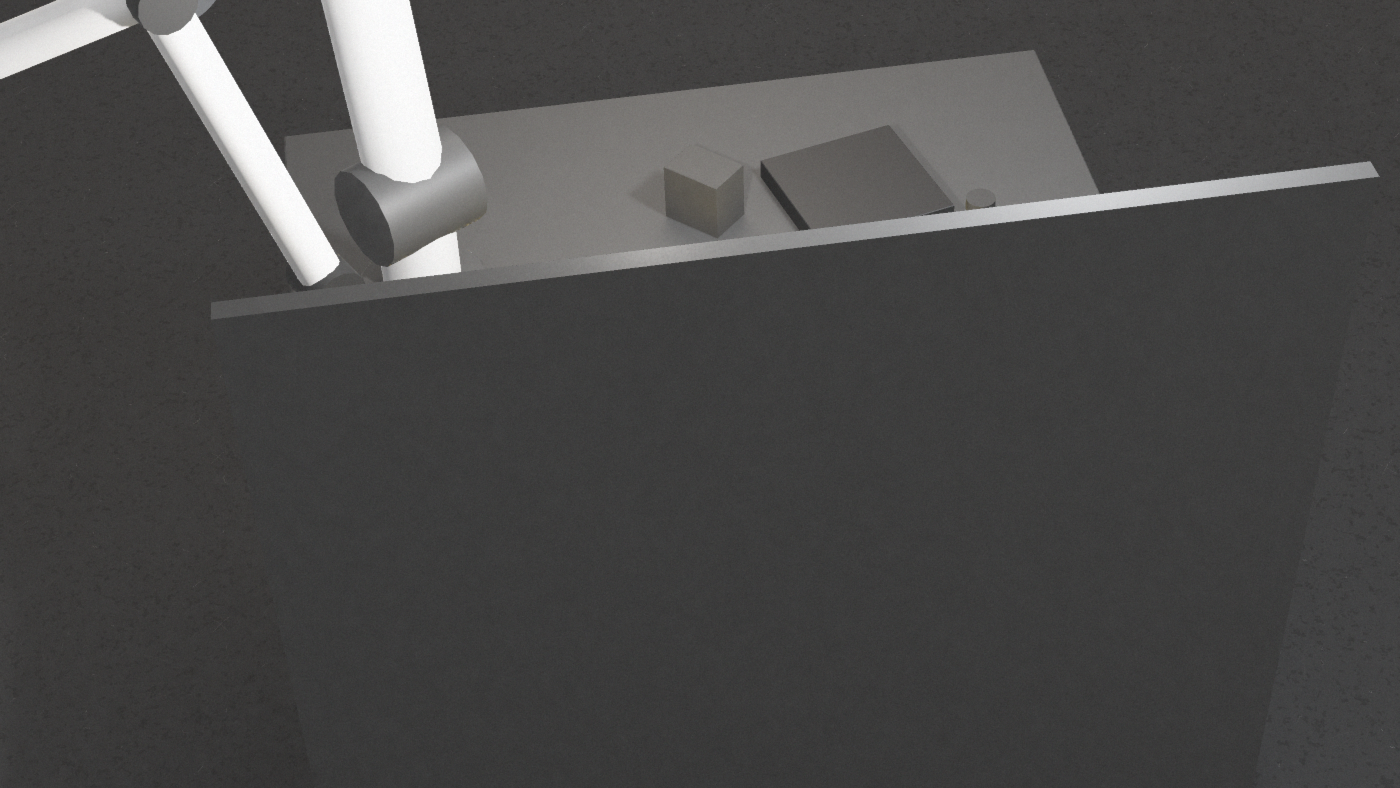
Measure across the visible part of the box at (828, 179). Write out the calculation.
Actual size ≈ 17.3 cm
Edges: (768, 187), (923, 168)
Size in pixels = sqrt((923 - 768)^2 + (187 - 168)^2) = 156 px
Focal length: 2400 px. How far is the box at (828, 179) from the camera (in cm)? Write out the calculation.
Distance from the camera = focal length * actual size / size in pixels = 2400 * 17.3 / 156 = 266.2 cm
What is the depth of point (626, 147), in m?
2.74
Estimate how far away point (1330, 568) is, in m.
3.10
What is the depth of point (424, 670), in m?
2.10
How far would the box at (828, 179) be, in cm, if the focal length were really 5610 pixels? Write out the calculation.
Distance from the camera = focal length * actual size / size in pixels = 5610 * 17.3 / 156 = 622.1 cm
